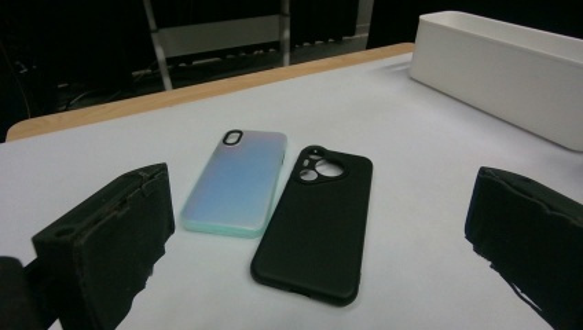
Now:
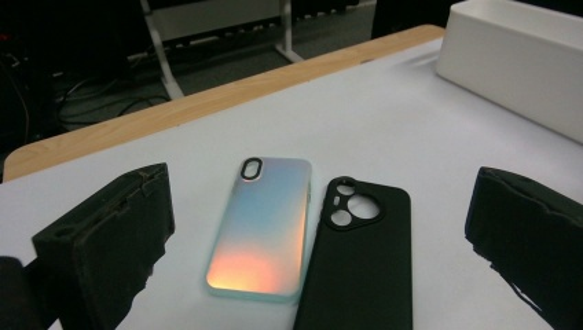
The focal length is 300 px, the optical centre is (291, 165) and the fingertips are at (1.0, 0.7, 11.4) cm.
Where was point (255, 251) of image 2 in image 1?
[229, 197]
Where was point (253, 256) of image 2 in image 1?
[227, 200]
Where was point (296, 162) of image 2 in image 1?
[273, 134]
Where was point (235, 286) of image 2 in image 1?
[208, 221]
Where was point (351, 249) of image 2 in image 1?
[314, 198]
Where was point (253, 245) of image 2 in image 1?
[228, 192]
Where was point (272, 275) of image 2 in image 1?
[242, 214]
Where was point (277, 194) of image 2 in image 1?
[253, 156]
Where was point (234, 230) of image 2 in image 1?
[212, 181]
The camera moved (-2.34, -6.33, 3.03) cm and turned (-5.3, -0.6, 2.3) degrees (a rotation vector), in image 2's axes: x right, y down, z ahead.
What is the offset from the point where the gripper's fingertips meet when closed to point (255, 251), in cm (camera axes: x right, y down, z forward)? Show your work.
Match in image 1: (229, 197)
Lens distortion: small
Without the rotation = (229, 197) rotated by (5.3, 0.6, -2.3) degrees = (233, 171)
Shift in y = 171 - 251 = -80 px
Pixels from centre = 171 - 165 = 6 px
Depth = (focal length · move down - pixels from centre · move ahead) / shift = (300 · (-6.33) - 6 · 3.03) / (-80) = (-1899 - 18.18) / (-80) = -1917.18 / (-80) = 24.0 cm
Right of the camera = (x - centre x) · depth / focal length = (255 - 291) · 24.0 / 300 = -2.9 cm
Down from the camera = (y - centre y) · depth / focal length = (251 - 165) · 24.0 / 300 = 6.9 cm
From the fingertips = (right, down, depth) - fingertips = (-2.9, 6.9, 24.0) - (1.0, 0.7, 11.4) = (-3.9, 6.2, 12.6) cm
Would closing now pinch that exact spot? no
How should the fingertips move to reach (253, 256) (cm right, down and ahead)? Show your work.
Match in image 1: (227, 200)
Lens distortion: small
Without the rotation = (227, 200) rotated by (5.3, 0.6, -2.3) degrees = (232, 175)
Shift in y = 175 - 256 = -81 px
Pixels from centre = 175 - 165 = 10 px
Depth = (focal length · move down - pixels from centre · move ahead) / shift = (300 · (-6.33) - 10 · 3.03) / (-81) = (-1899 - 30.3) / (-81) = -1929.3 / (-81) = 23.8 cm
Right of the camera = (x - centre x) · depth / focal length = (253 - 291) · 23.8 / 300 = -3.0 cm
Down from the camera = (y - centre y) · depth / focal length = (256 - 165) · 23.8 / 300 = 7.2 cm
From the fingertips = (right, down, depth) - fingertips = (-3.0, 7.2, 23.8) - (1.0, 0.7, 11.4) = (-4.0, 6.5, 12.4) cm
Would closing now pinch that exact spot? no
